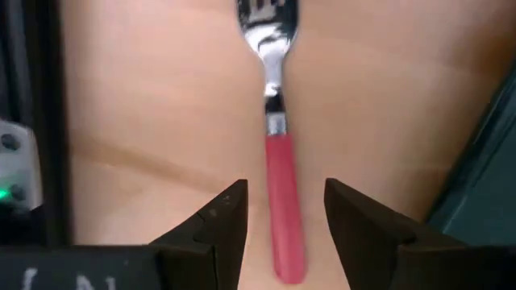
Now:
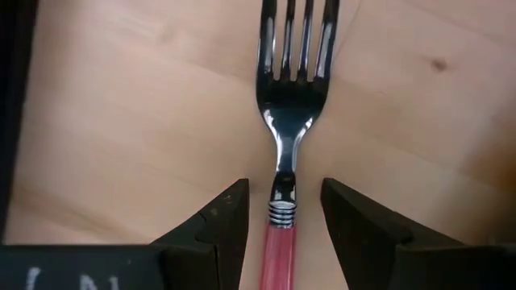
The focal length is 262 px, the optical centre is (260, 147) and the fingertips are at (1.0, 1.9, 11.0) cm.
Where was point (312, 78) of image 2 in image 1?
[283, 4]
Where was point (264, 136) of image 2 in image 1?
[252, 62]
